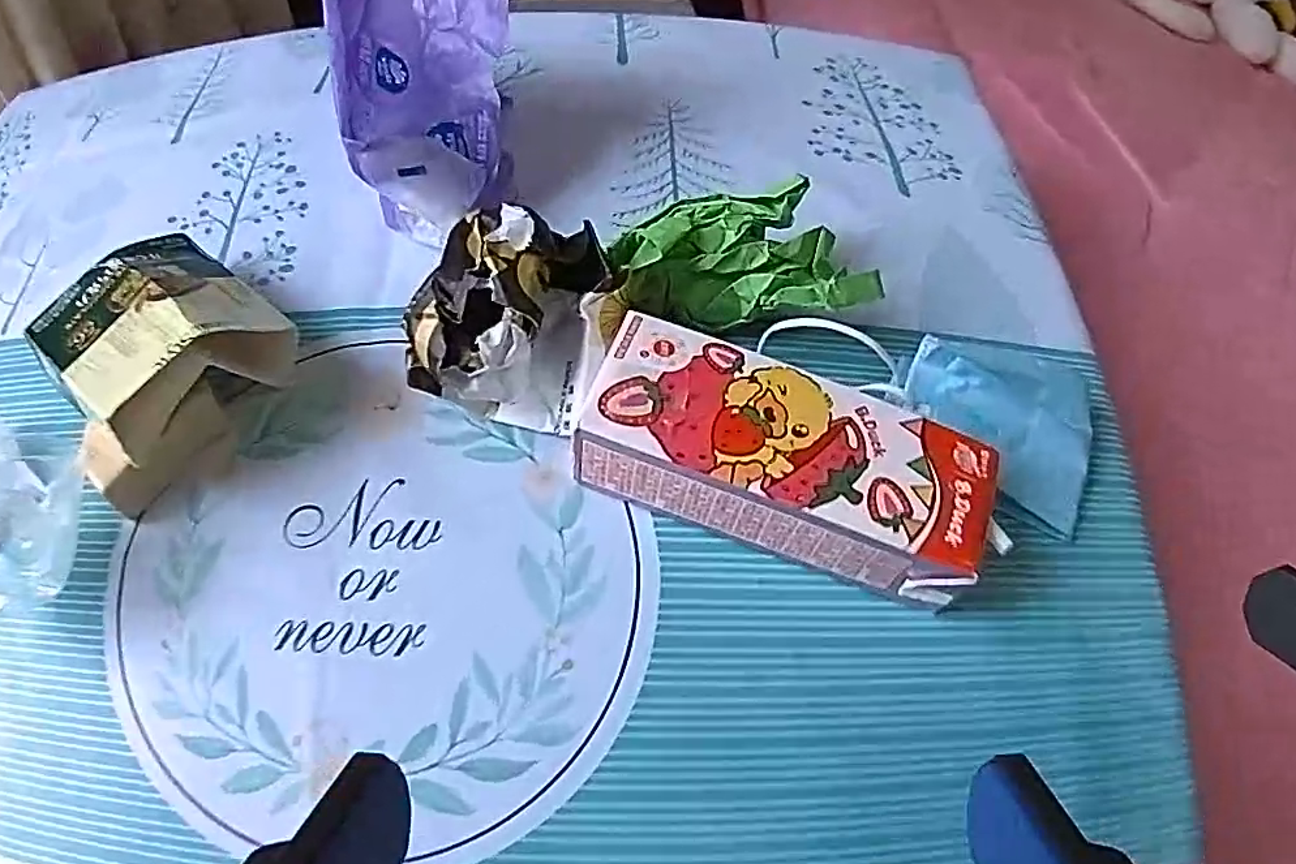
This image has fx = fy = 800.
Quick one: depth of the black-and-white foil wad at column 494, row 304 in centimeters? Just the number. 25
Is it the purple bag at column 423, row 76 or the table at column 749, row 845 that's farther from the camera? purple bag
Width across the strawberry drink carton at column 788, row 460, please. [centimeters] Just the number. 6
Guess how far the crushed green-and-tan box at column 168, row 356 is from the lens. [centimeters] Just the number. 22
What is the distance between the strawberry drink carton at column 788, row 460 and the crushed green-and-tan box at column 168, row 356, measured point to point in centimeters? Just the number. 20
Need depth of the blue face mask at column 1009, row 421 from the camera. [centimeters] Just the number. 29
